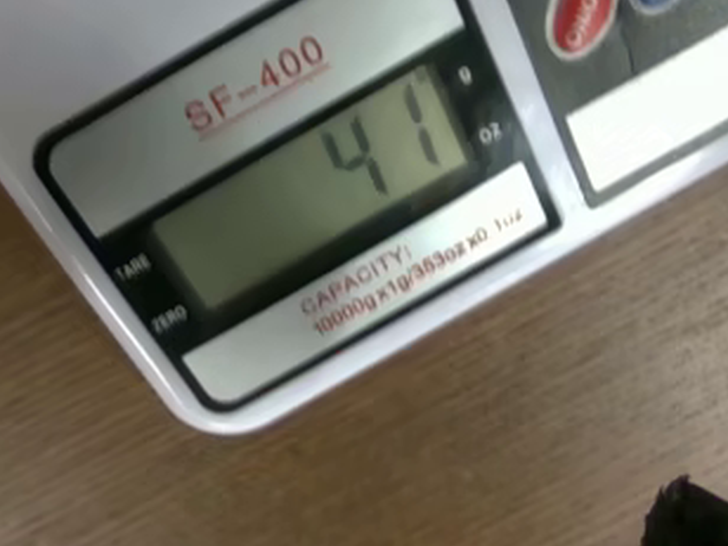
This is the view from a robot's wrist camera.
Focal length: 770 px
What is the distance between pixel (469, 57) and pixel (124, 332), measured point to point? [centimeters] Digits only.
6.9

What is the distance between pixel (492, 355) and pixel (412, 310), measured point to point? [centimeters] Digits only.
3.1

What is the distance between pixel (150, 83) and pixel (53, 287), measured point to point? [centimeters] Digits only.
4.8

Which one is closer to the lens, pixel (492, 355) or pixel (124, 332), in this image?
pixel (124, 332)

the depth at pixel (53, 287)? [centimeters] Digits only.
13.5

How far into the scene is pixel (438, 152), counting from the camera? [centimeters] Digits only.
12.3

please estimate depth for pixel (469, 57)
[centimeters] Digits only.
11.8

